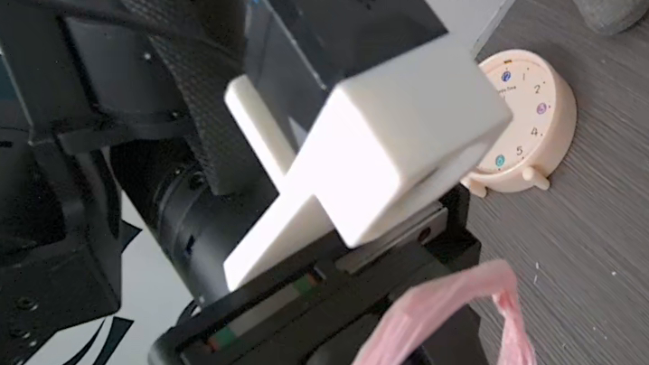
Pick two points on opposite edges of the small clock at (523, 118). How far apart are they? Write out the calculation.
Real size: about 12.2 cm
Edge pixels: (512, 191), (534, 53)
Size in the image = sqrt((534 - 512)^2 + (191 - 53)^2) = 140 px
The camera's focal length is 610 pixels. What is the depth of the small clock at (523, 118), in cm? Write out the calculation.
Depth = focal length * real size / size in the image = 610 * 12.2 / 140 = 53.2 cm
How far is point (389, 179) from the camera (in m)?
0.102
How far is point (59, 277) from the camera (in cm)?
20.0
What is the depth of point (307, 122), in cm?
11.6
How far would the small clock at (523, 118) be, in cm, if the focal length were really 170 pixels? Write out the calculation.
Depth = focal length * real size / size in the image = 170 * 12.2 / 140 = 14.8 cm
